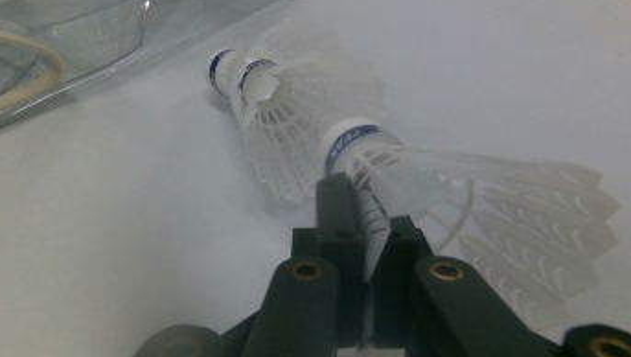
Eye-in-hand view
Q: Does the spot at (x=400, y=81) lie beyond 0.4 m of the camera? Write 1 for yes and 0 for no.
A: 0
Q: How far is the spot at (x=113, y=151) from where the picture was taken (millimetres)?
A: 210 mm.
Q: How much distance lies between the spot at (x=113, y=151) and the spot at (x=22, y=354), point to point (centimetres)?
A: 10.3 cm.
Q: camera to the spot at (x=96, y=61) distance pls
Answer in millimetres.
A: 269 mm.
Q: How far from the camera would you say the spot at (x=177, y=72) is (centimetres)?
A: 25.4 cm.
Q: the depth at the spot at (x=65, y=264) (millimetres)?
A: 166 mm.
